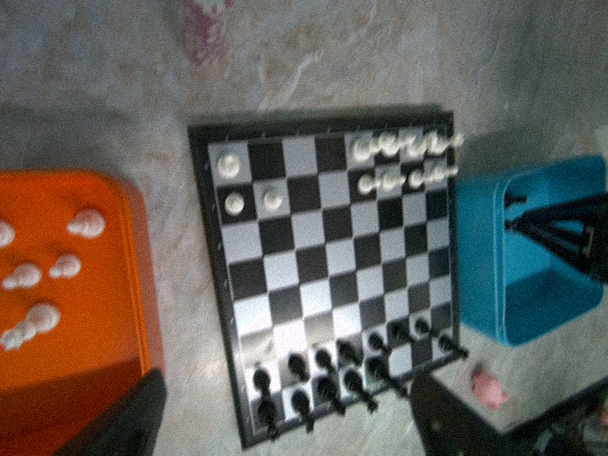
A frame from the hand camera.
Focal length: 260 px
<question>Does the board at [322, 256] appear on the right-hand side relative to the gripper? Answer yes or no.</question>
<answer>Yes.</answer>
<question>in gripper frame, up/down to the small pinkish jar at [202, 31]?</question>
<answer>Up by 4.9 in.</answer>
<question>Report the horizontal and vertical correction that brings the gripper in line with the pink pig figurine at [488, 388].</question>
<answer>Right by 10.8 in, down by 9.4 in.</answer>
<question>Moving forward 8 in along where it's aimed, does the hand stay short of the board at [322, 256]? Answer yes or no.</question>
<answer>No.</answer>
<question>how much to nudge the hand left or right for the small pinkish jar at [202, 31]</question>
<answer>Left by 2.2 in.</answer>
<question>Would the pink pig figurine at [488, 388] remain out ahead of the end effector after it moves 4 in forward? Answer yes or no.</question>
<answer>Yes.</answer>
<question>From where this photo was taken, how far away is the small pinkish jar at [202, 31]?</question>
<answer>About 6.9 in.</answer>
